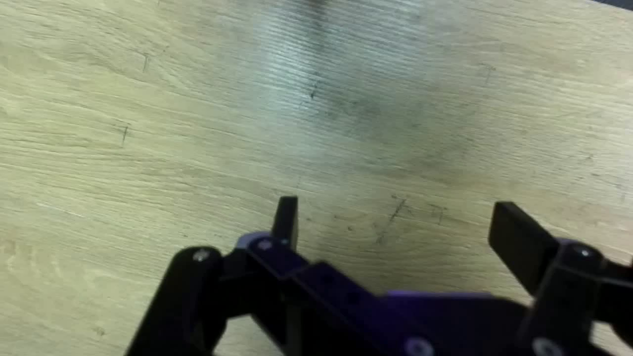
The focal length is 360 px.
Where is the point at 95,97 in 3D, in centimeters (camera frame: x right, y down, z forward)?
(-18.9, -6.9, 30.7)

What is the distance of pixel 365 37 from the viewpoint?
11.65 inches

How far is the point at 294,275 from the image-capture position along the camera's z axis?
95 millimetres

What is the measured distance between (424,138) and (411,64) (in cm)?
6.1

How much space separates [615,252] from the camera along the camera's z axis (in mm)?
302

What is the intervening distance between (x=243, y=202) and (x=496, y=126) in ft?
0.720

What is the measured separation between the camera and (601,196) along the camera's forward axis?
299 mm

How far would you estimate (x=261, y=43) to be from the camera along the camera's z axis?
29.9cm

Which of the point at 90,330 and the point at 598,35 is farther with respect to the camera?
the point at 90,330

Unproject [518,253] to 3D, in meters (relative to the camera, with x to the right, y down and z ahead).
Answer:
(0.075, 0.029, 0.138)

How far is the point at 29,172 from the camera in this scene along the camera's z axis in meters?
0.313

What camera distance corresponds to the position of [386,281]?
311 mm

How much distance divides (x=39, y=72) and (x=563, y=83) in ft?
1.423

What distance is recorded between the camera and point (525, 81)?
0.294 meters

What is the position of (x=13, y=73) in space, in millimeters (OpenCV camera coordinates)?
(-260, -89, 308)

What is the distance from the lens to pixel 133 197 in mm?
312

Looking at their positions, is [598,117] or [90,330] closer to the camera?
[598,117]

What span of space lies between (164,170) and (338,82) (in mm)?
165

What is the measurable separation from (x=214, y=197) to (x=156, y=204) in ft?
0.168

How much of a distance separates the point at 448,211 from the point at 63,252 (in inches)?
13.16
